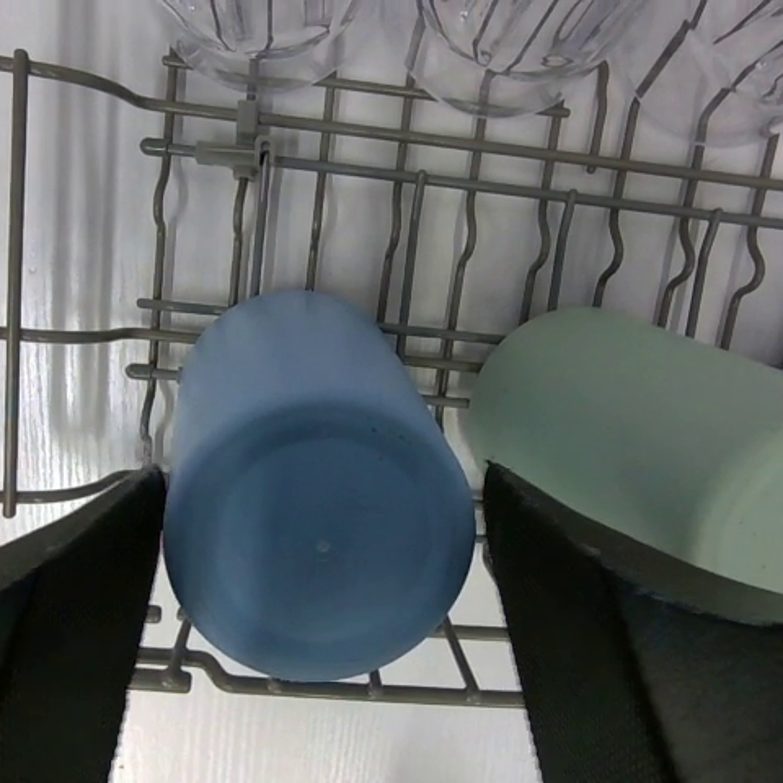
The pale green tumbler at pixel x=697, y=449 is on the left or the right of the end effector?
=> Right.
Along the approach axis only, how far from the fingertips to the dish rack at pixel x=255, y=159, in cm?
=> 13 centimetres.
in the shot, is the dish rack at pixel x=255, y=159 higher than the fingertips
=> Yes.
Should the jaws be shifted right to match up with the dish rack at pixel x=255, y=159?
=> No.
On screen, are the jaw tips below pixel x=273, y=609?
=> No.
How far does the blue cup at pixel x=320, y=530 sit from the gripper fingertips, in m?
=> 0.03 metres.
